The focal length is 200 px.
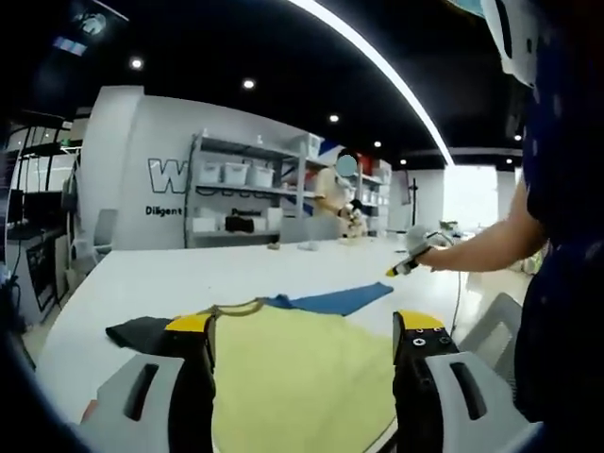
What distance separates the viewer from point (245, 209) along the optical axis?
9.753 ft

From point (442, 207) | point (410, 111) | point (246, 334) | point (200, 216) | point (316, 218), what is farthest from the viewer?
point (442, 207)

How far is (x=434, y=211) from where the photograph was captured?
4.769 meters

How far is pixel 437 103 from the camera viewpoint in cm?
239.1

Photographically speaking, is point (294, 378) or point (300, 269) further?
point (300, 269)

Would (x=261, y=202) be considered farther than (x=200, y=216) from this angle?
Yes

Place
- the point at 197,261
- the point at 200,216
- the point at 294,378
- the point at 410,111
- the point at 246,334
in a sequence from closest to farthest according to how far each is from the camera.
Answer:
the point at 294,378 → the point at 246,334 → the point at 197,261 → the point at 200,216 → the point at 410,111

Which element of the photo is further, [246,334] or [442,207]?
[442,207]

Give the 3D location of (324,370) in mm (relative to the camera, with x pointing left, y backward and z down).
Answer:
(-29, -259, 230)

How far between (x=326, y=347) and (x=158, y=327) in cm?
33.6

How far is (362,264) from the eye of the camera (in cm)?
96.6

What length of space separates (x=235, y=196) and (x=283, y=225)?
0.896 meters

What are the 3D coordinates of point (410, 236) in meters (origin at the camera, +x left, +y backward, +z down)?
(-0.285, -0.497, 0.028)

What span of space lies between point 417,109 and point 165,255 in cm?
324.2

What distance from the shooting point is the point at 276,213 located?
8.851ft

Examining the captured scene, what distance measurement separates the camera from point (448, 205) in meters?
4.455

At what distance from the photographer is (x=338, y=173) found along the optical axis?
194.0 centimetres

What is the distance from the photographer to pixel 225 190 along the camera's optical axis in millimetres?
2714

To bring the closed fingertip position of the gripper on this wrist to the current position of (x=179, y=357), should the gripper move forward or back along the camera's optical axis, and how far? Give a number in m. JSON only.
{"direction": "back", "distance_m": 0.067}

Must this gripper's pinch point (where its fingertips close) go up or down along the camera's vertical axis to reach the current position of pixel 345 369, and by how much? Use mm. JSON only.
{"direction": "down", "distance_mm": 182}

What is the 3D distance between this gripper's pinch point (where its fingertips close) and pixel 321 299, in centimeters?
44.8

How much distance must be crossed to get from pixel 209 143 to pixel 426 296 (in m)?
2.591

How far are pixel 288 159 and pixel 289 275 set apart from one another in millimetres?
2698

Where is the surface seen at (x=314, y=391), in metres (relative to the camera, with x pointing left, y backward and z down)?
(-0.012, -0.212, 0.233)

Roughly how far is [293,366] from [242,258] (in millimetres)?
763

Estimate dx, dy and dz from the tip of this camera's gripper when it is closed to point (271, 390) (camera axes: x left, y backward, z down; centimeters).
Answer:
(4.6, -8.4, 17.9)

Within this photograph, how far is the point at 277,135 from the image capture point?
126.74 inches
